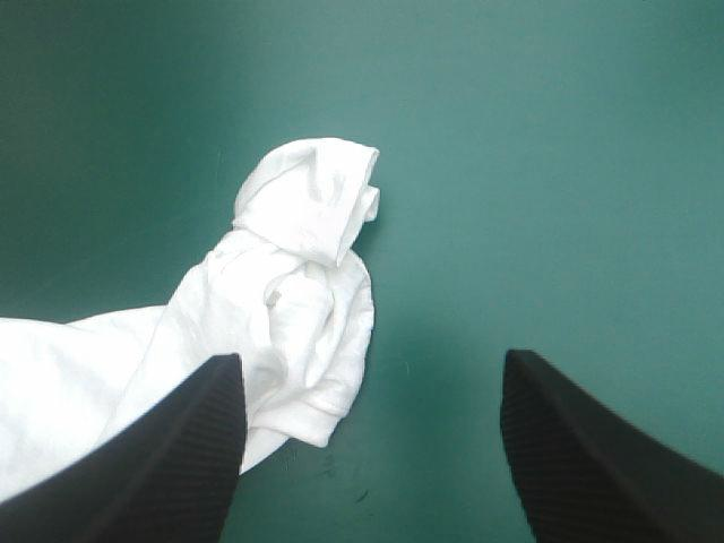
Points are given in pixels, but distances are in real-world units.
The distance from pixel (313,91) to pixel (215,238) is eleven centimetres.
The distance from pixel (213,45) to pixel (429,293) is twenty-one centimetres.
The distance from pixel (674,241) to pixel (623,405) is nine centimetres.
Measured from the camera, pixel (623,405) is thirty centimetres away.
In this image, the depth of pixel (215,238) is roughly thirty-three centimetres.
